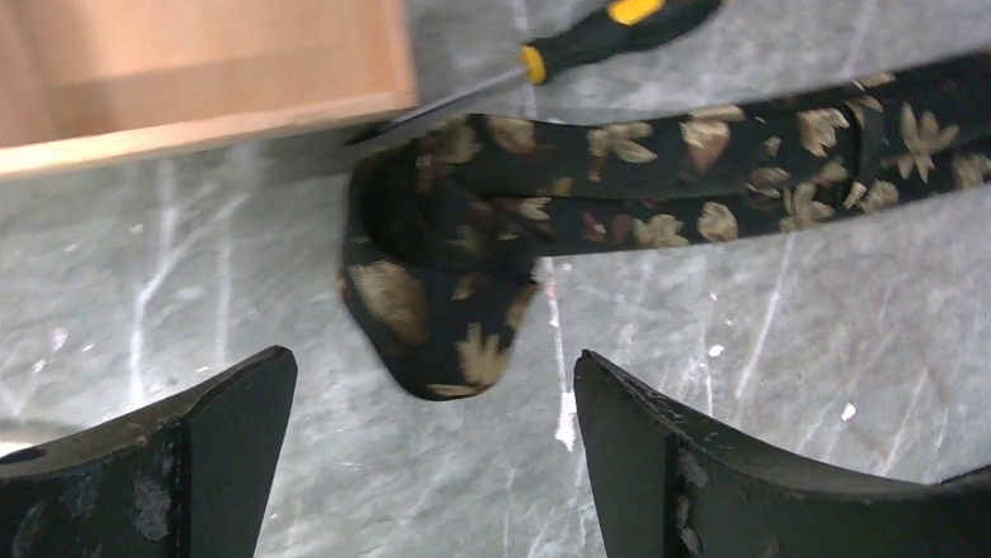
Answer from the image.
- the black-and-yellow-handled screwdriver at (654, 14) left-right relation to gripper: right
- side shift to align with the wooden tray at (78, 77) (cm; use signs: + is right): -12
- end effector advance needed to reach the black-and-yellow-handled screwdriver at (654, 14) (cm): 13
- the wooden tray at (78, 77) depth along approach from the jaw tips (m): 0.08
